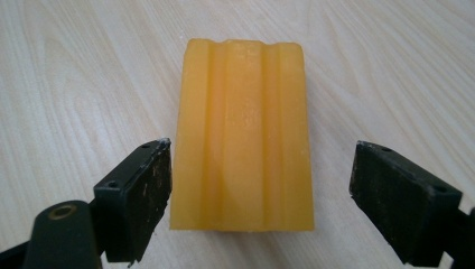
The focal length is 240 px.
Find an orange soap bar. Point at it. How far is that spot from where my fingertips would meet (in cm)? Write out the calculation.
Where the fingertips would meet: at (256, 148), depth ~ 11.2 cm
Orange soap bar: at (243, 176), depth ~ 12.5 cm
Ahead = object depth - fingertip depth = 12.5 - 11.2 = 1.3 cm
Right of the fingertips ~ -0.5 cm
Down from the fingertips ~ 1.5 cm
Distance = sqrt(ahead**2 + right**2 + down**2) = sqrt(1.3**2 + (-0.5)**2 + 1.5**2) = 2.0 cm
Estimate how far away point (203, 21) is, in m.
0.182
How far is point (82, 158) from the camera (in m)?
0.153
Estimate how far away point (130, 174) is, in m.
0.069
